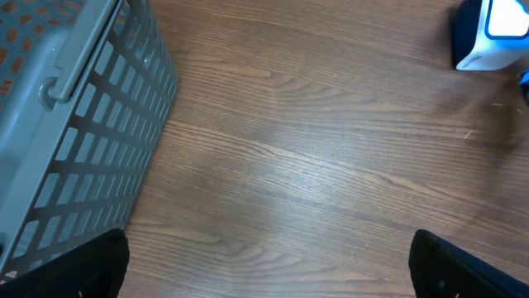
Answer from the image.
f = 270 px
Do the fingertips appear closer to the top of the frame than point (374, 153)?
no
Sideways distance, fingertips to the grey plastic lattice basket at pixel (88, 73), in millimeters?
125 to the left
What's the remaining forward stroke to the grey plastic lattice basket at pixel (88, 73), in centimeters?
12.3
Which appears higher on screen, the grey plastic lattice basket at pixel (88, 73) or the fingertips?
the grey plastic lattice basket at pixel (88, 73)
